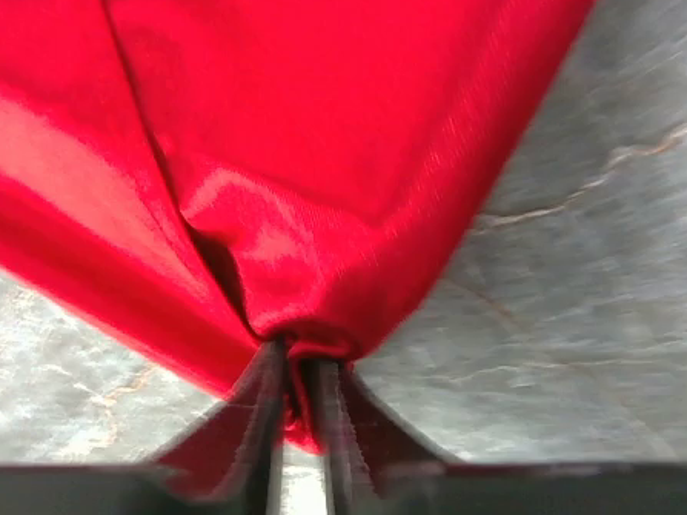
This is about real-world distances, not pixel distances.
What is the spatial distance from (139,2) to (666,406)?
0.145m

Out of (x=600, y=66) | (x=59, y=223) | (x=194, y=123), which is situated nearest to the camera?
(x=600, y=66)

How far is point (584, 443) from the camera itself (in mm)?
136

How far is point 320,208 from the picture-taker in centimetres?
12.9

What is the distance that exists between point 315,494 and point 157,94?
11.8 cm

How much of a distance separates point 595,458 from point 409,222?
6.9cm

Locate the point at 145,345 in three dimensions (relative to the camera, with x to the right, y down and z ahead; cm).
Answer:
(-5.5, 2.4, 16.2)

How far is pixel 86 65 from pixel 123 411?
0.111 m

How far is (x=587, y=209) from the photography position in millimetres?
119

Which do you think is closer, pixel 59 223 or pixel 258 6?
pixel 258 6

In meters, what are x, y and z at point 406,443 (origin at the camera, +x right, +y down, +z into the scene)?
(0.009, 0.027, 0.086)

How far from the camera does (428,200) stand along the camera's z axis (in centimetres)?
12.2

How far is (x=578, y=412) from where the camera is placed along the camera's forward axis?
0.439 ft

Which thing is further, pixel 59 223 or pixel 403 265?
pixel 59 223

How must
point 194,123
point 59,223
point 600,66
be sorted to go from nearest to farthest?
point 600,66 → point 194,123 → point 59,223

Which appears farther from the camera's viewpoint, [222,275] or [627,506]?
[222,275]

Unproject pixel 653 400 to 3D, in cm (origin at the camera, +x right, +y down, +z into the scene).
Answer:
(6.4, 3.0, 12.7)

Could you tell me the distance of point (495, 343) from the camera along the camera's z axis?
136mm

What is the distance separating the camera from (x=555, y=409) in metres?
0.136

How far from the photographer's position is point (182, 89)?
139 millimetres

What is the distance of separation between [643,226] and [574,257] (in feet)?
0.045

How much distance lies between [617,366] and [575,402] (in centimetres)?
1.2

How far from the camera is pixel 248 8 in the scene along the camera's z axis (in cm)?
12.7
